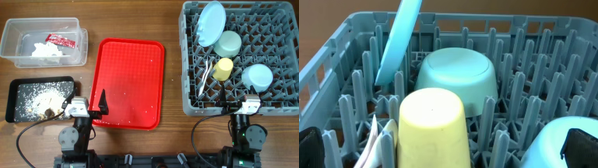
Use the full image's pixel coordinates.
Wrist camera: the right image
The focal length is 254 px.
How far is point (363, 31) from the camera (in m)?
0.50
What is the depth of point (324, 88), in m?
0.34
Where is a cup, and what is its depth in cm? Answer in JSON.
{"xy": [433, 134], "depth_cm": 20.4}
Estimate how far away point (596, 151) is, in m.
0.08
